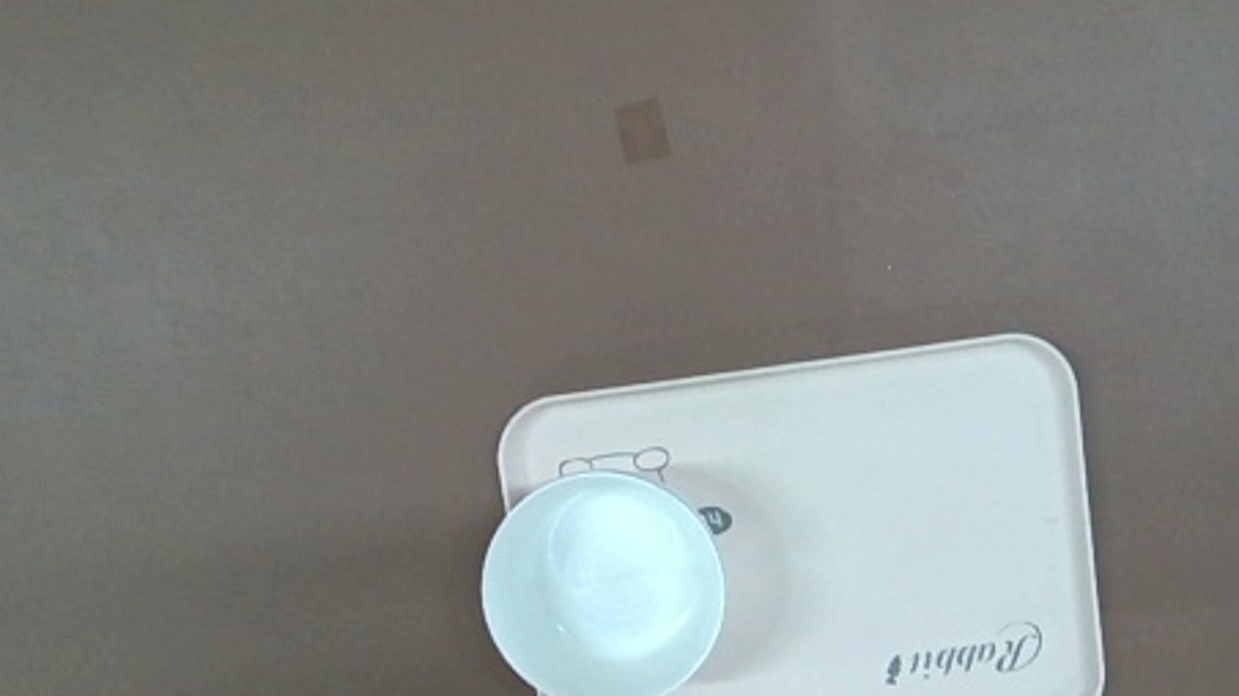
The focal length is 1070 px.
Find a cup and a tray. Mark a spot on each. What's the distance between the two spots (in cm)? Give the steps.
Cup: pixel (601, 571), depth ~ 56.1 cm
Tray: pixel (892, 497), depth ~ 57.0 cm
Difference in the image plane ~ 15.9 cm
Depth difference = 57.0 - 56.1 = 0.9 cm
Straight-line distance = sqrt(difference in the image plane**2 + depth difference**2) = sqrt(15.9**2 + 0.9**2) = 15.9 cm
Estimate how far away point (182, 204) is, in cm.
55.6
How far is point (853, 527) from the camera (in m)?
0.572
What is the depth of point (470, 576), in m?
0.580
